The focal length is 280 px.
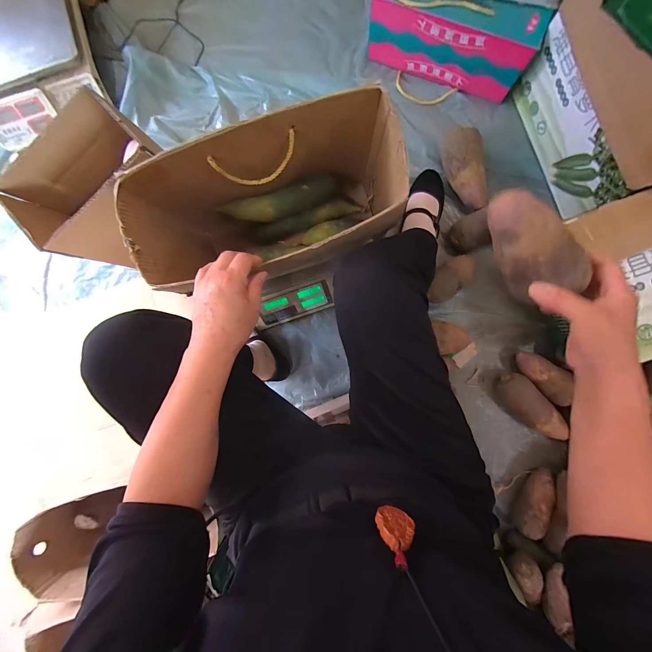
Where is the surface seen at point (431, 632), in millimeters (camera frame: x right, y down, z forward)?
(65, 187, 173)

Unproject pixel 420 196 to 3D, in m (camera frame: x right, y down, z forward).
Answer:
(0.210, -0.288, 0.632)

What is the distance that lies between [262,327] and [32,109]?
0.790 meters

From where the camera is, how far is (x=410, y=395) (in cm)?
33.6

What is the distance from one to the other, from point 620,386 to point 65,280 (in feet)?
3.784

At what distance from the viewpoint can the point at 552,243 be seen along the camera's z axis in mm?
280

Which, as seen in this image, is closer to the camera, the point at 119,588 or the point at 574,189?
the point at 119,588

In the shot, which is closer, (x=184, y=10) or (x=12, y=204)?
(x=12, y=204)

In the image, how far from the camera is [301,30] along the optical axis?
0.714m

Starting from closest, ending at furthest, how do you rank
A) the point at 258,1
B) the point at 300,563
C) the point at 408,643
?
1. the point at 408,643
2. the point at 300,563
3. the point at 258,1

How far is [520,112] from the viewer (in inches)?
26.05

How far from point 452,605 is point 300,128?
1.657ft

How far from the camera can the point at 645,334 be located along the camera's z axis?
1.553ft

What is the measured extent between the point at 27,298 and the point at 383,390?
1.010 metres

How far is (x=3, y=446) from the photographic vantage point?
84.4cm

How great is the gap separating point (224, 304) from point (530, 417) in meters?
0.732

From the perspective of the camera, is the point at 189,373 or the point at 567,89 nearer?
the point at 189,373

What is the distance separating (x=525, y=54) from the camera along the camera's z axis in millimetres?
551

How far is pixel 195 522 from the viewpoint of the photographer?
0.293 m

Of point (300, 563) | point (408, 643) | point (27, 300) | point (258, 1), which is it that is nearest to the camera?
point (408, 643)

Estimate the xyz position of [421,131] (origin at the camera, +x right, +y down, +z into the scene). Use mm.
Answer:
(228, -467, 680)

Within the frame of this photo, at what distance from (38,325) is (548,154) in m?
1.381

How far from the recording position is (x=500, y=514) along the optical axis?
27.95 inches
